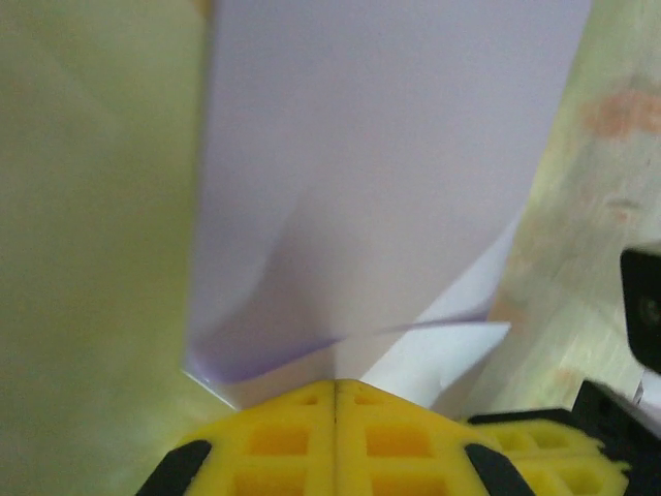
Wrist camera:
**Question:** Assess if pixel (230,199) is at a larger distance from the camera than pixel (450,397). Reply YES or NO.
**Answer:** NO.

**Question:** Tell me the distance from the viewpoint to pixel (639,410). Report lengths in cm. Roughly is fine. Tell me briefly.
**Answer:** 15 cm or so.

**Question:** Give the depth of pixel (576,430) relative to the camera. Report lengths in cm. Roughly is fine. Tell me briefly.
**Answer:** Roughly 13 cm from the viewpoint.

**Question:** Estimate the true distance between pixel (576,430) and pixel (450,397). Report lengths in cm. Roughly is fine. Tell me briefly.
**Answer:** Best guess: 4 cm.

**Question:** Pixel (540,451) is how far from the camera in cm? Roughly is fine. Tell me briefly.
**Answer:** Estimated at 12 cm.

